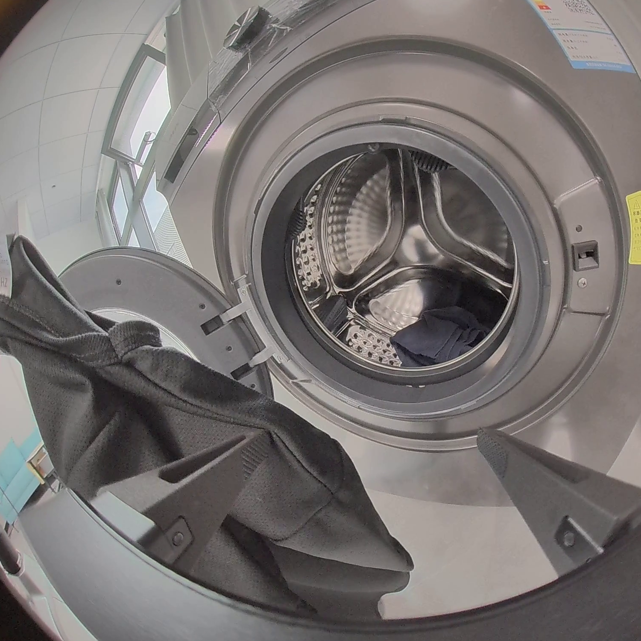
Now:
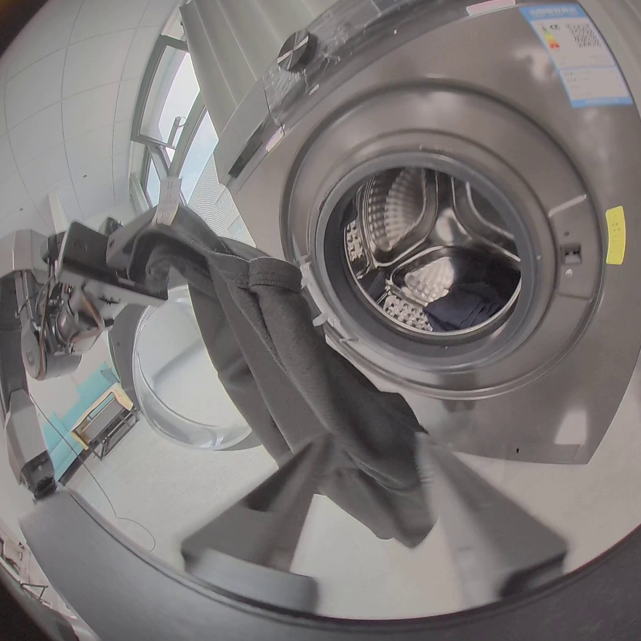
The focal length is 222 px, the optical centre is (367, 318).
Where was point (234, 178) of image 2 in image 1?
[170, 183]
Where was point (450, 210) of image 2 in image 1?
[418, 226]
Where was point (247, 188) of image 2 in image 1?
[182, 194]
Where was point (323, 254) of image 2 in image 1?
[261, 272]
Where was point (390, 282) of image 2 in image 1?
[352, 310]
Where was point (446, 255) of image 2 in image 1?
[414, 277]
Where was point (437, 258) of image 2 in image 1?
[404, 280]
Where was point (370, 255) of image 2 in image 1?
[330, 279]
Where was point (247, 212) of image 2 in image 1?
[182, 223]
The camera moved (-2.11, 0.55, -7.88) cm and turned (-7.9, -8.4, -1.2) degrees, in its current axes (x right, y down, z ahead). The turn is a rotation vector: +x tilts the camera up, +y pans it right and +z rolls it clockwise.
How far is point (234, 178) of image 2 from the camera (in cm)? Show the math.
Same point in image 1: (170, 183)
Lens distortion: too large to triangulate
Depth: about 32.9 cm
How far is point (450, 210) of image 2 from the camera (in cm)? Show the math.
Same point in image 1: (418, 226)
Lens distortion: too large to triangulate
Depth: about 44.7 cm
